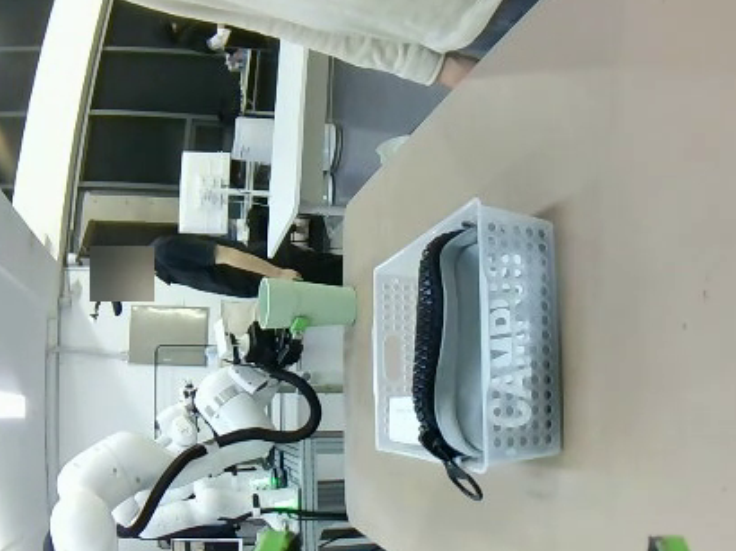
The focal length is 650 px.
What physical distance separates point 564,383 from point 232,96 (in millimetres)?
4791

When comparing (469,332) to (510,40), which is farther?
(510,40)

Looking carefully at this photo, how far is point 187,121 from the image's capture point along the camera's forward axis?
485.5 cm

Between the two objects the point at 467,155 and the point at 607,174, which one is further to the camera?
the point at 467,155

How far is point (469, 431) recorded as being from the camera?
487 mm

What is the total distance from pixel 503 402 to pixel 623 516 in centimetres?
12.7

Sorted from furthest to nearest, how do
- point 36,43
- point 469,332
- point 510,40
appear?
point 36,43, point 510,40, point 469,332

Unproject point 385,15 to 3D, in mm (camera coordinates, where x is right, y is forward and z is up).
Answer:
(14, 667, 283)

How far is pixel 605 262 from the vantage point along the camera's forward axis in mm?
450

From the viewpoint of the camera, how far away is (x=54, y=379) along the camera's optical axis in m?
4.610

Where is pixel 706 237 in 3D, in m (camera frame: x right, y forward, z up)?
(0.201, 0.351, 0.027)

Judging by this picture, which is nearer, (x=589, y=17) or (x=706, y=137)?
(x=706, y=137)

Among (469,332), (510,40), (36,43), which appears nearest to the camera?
(469,332)

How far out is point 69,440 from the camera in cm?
457.8

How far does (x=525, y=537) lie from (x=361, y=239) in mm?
668

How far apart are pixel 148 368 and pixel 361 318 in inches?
167.51

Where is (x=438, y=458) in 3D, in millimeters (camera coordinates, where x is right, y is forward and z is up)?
(56, 499, -146)

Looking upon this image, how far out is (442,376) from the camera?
509mm

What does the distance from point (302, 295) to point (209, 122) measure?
413.6 cm

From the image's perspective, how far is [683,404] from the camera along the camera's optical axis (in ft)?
1.180

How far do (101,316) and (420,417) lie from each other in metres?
4.831

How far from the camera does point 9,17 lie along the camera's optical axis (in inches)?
174.66

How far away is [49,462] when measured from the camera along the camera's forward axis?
14.377 feet
